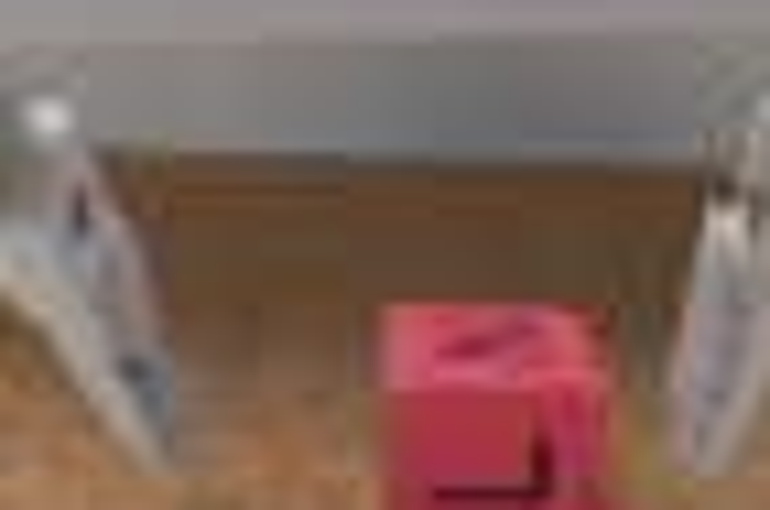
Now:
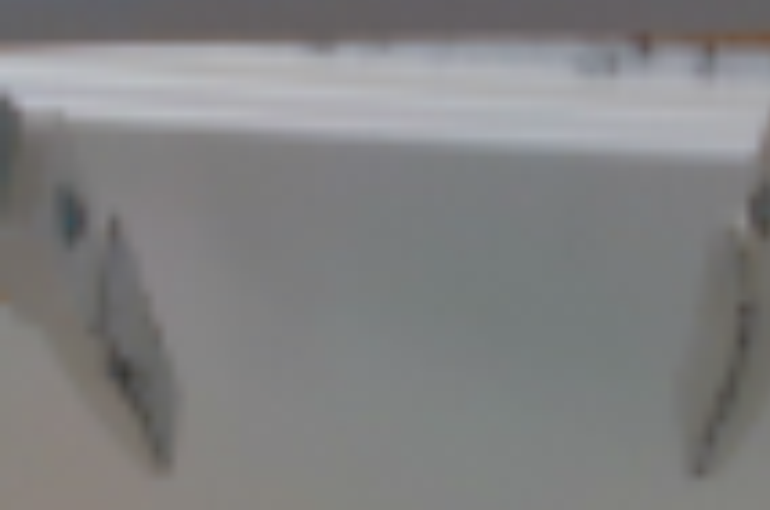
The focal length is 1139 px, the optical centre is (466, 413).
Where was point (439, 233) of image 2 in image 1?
out of view
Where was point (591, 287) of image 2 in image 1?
out of view
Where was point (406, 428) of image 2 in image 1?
out of view
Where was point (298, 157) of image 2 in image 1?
out of view
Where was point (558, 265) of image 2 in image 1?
out of view
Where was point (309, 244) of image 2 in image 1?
out of view
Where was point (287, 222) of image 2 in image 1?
out of view
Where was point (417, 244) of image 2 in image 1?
out of view
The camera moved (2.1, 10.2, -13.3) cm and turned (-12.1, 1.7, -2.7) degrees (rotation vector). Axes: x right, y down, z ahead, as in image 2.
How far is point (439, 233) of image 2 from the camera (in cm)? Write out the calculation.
Match in image 1: out of view, so can't triangulate
Depth ≈ 30.7 cm
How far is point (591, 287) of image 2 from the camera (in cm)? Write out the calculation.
Match in image 1: out of view, so can't triangulate
Depth ≈ 32.6 cm
